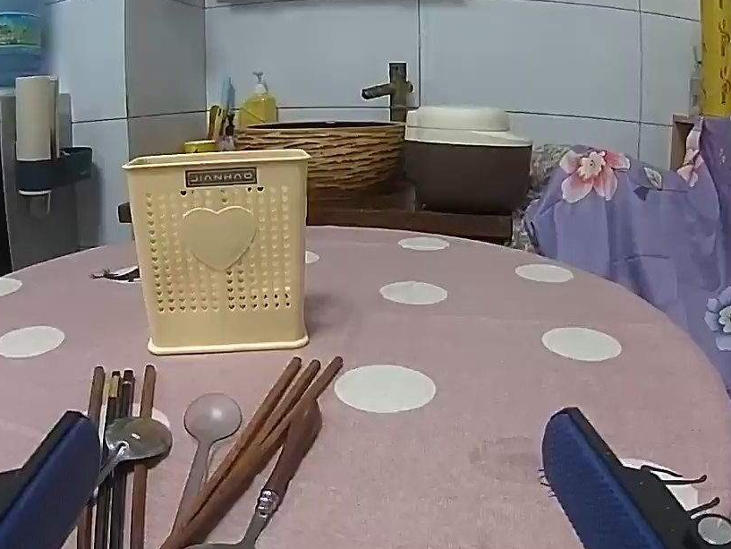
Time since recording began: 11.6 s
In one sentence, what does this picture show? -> It shows a round table with a polka-dot cloth, holding a cream plastic basket and an assortment of chopsticks and spoons, seen from between two gripper fingers.
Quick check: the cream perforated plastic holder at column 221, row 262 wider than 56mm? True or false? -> True
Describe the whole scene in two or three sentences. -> A round table covered with a pink cloth with white dots fills the foreground, with a cream perforated holder and loose chopsticks and spoons on it. Behind it are a woven-looking brown basin with a dark tap, a dark container with a white lid and a pale tiled wall. A purple floral cloth hangs at the right, and blue and black gripper fingers reach in from the lower corners.
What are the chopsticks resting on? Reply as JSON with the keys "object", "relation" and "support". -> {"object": "chopsticks", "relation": "on", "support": "tablecloth"}
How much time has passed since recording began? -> 11.6 s have passed since recording began.
